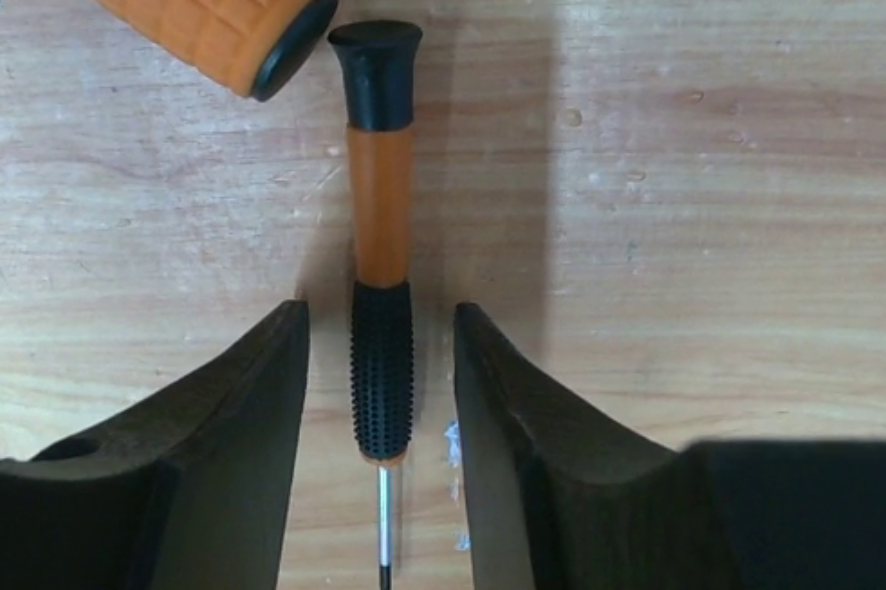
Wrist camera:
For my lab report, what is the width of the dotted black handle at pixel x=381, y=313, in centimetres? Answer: Roughly 1.2cm.
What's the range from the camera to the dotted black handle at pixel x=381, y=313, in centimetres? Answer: Roughly 13.8cm.
